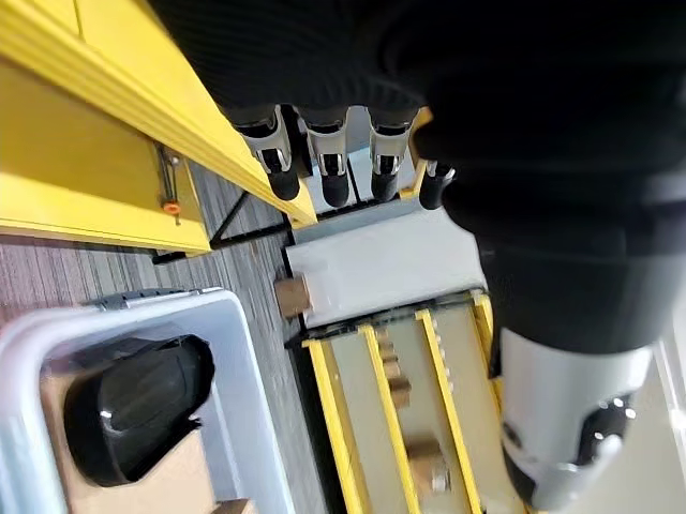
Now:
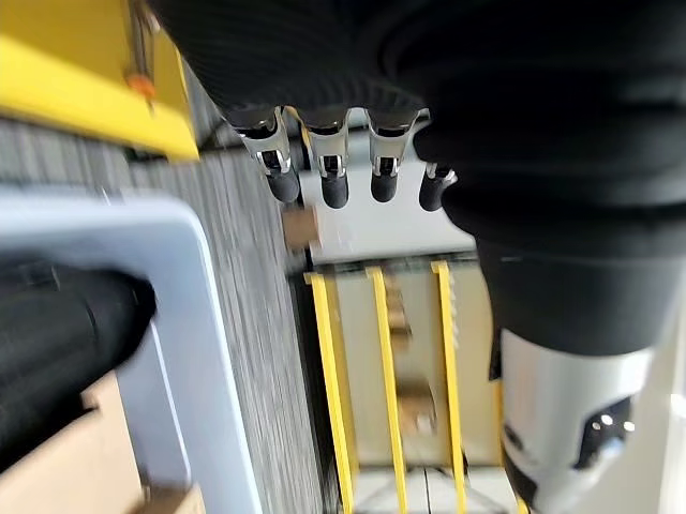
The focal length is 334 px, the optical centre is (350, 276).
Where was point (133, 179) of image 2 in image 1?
[157, 274]
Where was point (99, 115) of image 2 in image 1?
[144, 233]
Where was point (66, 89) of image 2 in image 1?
[123, 219]
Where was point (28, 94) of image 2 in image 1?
[100, 227]
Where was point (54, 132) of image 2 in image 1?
[102, 248]
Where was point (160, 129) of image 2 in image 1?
[183, 235]
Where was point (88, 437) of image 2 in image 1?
[174, 464]
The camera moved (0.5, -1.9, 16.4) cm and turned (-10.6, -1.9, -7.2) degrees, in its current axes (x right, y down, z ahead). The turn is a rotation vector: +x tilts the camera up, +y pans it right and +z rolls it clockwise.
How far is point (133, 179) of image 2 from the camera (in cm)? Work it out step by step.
In image 1: (157, 274)
Lens distortion: small
Corrected for the turn = (157, 274) rotated by (10.6, 1.9, 7.2) degrees = (173, 188)
Shift in x = 173 - 133 = 40 px
Pixels from centre = 173 - 350 = -177 px
Depth = (focal length · move right - pixels from centre · move ahead) / shift = (334 · 0.5 - (-177) · 16.4) / 40 = (167 - (-2902.8)) / 40 = 3069.8 / 40 = 76.7 cm
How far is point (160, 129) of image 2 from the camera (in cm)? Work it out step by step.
In image 1: (183, 235)
Lens distortion: small
Corrected for the turn = (183, 235) rotated by (10.6, 1.9, 7.2) degrees = (200, 150)
Shift in x = 200 - 160 = 40 px
Pixels from centre = 200 - 350 = -150 px
Depth = (focal length · move right - pixels from centre · move ahead) / shift = (334 · 0.5 - (-150) · 16.4) / 40 = (167 - (-2460)) / 40 = 2627 / 40 = 65.7 cm
